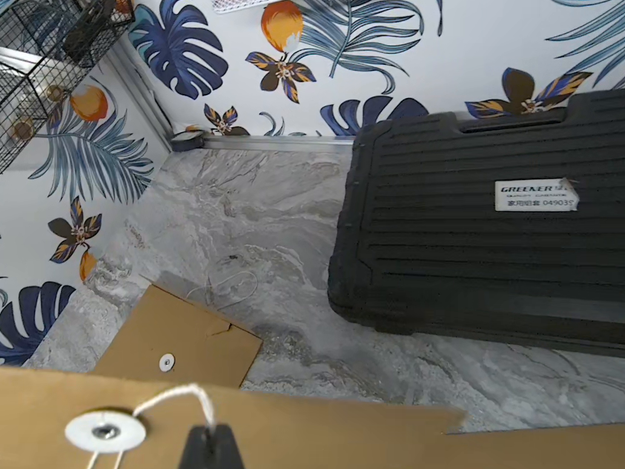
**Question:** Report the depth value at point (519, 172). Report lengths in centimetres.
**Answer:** Looking through the camera, point (519, 172) is about 51.9cm away.

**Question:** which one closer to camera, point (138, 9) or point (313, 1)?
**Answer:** Of point (138, 9) and point (313, 1), nearest the camera position is point (313, 1).

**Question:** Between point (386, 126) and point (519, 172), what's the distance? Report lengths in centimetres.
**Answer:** Measured point to point, point (386, 126) and point (519, 172) are 17.4cm apart.

